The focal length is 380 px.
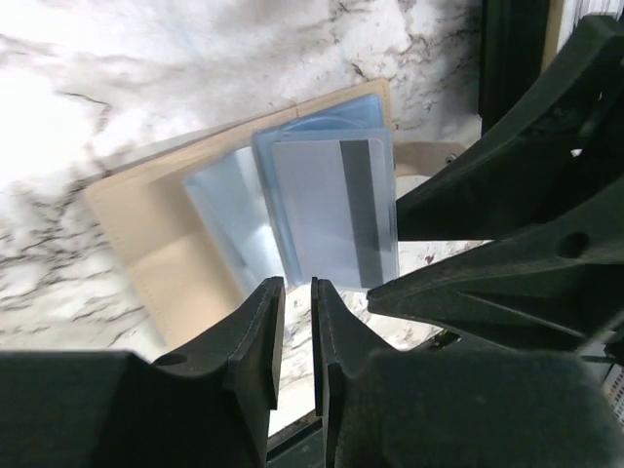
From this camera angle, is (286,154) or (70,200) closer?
(70,200)

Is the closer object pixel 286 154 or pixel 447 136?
pixel 286 154

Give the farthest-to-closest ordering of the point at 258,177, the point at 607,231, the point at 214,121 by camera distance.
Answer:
the point at 258,177 > the point at 214,121 > the point at 607,231

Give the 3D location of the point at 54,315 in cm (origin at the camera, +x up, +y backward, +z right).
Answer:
(-3.4, -16.9, -11.7)

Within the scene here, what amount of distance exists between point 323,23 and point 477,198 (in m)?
0.109

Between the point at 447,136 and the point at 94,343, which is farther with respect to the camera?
the point at 447,136

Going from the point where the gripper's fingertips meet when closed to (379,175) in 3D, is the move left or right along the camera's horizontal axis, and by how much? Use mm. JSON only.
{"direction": "right", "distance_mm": 35}

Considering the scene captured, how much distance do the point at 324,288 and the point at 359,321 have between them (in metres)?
0.031

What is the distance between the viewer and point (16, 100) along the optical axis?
0.436 feet

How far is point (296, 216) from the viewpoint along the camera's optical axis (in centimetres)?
20.2

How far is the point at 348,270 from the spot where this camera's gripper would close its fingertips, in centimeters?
6.3

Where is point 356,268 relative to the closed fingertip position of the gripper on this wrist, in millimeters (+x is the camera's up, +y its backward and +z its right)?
(3, -55, 29)

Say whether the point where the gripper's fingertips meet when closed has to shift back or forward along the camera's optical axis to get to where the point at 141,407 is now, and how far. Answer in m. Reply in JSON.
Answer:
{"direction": "back", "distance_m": 0.114}

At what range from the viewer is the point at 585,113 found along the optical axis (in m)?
0.141

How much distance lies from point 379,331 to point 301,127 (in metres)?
0.183

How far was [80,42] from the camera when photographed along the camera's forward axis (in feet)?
0.444

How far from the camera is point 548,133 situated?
5.79 inches

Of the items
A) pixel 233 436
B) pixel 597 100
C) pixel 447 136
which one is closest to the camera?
pixel 233 436

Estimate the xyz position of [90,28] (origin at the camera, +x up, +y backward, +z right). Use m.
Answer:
(0.075, -0.135, -0.081)

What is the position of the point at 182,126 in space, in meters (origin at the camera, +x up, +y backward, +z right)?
(0.049, -0.165, -0.058)

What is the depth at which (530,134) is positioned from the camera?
0.486 ft

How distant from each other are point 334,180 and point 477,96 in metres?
0.142

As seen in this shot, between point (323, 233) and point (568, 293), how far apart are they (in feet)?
0.364

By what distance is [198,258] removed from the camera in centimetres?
19.4

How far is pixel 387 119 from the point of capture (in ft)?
0.732

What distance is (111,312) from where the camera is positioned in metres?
0.183

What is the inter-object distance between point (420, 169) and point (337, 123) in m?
0.076
